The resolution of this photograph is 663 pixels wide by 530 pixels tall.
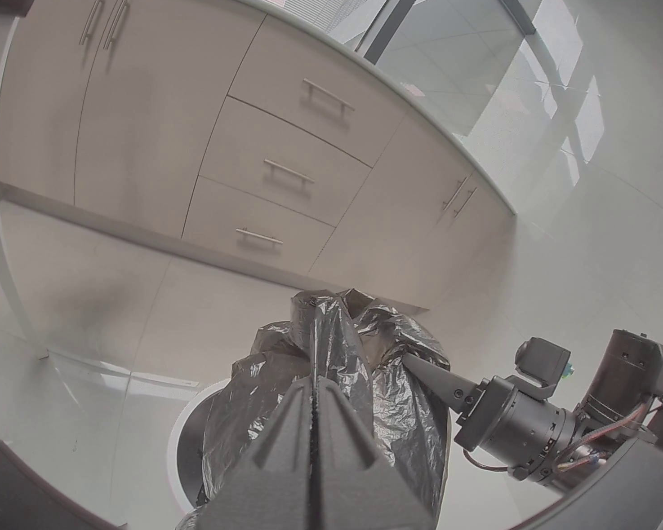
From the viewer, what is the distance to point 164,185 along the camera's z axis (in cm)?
52.3

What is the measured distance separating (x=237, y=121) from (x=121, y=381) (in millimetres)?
663

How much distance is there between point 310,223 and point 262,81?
42.6 cm

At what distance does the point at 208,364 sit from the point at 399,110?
33.64 inches

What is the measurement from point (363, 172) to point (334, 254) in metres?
0.304

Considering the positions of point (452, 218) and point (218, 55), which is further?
point (452, 218)

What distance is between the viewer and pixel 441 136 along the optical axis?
2.150 feet

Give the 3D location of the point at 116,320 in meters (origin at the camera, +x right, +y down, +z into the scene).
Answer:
(-0.535, 0.144, 0.433)

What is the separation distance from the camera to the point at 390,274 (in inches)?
38.73

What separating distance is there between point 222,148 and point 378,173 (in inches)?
17.87

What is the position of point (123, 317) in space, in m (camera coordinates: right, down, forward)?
(-0.527, 0.138, 0.451)

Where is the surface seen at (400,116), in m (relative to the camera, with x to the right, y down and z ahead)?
(0.203, -0.422, 0.587)

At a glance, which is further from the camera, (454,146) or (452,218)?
(452,218)

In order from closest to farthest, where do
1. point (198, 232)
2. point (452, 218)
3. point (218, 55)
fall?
1. point (218, 55)
2. point (198, 232)
3. point (452, 218)

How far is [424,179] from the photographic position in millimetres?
741

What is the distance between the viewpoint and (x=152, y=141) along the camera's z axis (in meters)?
0.445

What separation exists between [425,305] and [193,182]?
1.197 meters

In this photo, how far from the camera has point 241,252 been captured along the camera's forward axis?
28.69 inches

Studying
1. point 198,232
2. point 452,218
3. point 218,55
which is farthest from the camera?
point 452,218

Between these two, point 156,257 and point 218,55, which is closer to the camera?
point 218,55

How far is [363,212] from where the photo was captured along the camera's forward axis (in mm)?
757

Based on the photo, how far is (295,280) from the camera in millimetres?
927

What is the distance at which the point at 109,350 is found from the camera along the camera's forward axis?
1.234ft
